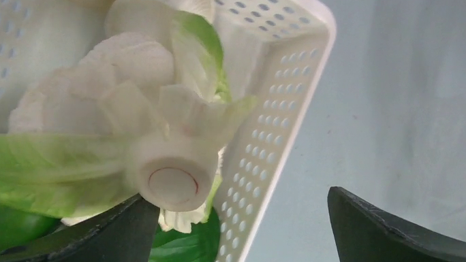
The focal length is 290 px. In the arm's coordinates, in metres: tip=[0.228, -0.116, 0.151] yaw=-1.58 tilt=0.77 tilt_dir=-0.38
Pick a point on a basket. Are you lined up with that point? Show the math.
Basket: at (26, 34)
Going straight down, the gripper lands at: (195, 156)
Offset right in the picture ≈ -0.123 m
Offset up in the picture ≈ 0.100 m
Picture right, in the arm's axes = (cos(yaw), sin(yaw)) = (cos(-1.58), sin(-1.58)) = (-0.009, -1.000)
Picture up, in the arm's axes = (-sin(yaw), cos(yaw)) = (1.000, -0.009)
Move = offset right · picture right + offset up · picture up = -0.123 · (-0.009, -1.000) + 0.100 · (1.000, -0.009) = (0.101, 0.122) m
Goal = tip + move = (0.228, -0.116) + (0.101, 0.122) = (0.329, 0.006) m
Length of the move = √(0.101² + 0.122²) = 0.158 m
Lined up (within 0.02 m)? 0.158 ≥ 0.02, so no
